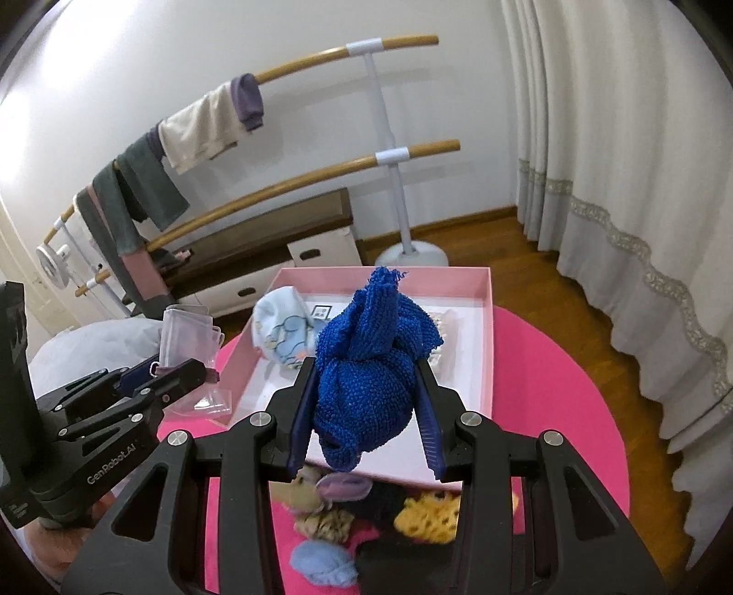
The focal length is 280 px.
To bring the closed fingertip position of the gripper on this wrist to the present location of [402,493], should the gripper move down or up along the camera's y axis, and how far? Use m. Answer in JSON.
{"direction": "down", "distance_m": 0.124}

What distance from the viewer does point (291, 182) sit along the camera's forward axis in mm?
1048

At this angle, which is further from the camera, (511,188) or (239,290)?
(511,188)

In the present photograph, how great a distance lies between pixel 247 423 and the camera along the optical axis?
0.235 feet

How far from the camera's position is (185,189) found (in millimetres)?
1272

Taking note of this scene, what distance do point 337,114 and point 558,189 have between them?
1.10 metres

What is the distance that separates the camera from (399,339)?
0.362ft

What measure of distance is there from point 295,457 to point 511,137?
5.917ft

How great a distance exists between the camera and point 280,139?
1204 millimetres

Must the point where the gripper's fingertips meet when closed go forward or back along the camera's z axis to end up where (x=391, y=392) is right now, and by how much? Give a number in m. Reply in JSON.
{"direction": "back", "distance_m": 0.031}

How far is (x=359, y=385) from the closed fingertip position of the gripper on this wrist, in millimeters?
31

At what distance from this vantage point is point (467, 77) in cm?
104.9

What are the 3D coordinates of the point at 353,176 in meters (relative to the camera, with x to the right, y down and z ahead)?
(-0.051, -0.626, 1.393)

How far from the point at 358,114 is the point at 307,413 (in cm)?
142.2

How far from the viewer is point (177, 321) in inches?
6.19

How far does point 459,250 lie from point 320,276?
1319 millimetres

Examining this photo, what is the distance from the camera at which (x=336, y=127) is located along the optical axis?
1205 mm

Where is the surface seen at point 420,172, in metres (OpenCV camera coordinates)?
(0.319, -0.685, 1.450)

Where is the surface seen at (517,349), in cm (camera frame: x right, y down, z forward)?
(17.1, 6.0, 27.6)

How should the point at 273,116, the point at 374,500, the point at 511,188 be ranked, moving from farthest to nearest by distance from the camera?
the point at 511,188
the point at 273,116
the point at 374,500

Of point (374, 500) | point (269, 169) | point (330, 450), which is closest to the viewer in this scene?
point (330, 450)

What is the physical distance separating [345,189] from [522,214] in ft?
3.44

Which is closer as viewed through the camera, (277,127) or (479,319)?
(479,319)

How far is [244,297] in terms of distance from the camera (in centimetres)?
138.0

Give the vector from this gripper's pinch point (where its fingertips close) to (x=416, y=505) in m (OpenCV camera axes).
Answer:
(0.038, 0.117, 0.033)

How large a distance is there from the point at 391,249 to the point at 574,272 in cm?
98.4

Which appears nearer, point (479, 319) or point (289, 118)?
point (479, 319)
